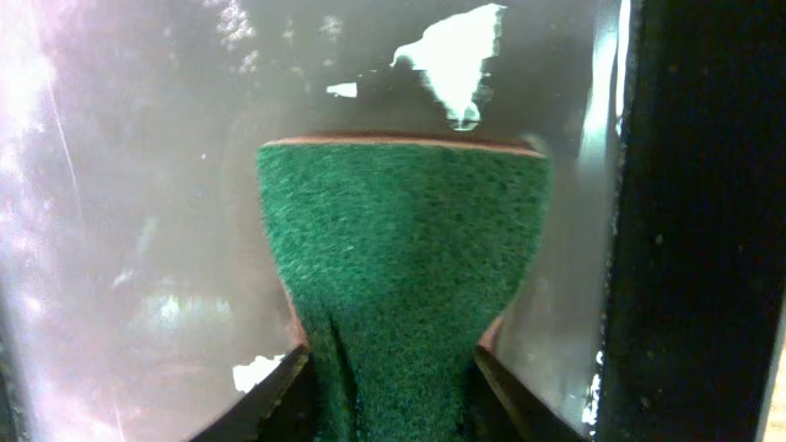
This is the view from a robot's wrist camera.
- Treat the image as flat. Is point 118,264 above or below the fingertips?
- Above.
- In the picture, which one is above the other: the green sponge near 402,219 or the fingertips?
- The green sponge near 402,219.
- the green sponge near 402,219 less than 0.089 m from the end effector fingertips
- Yes.
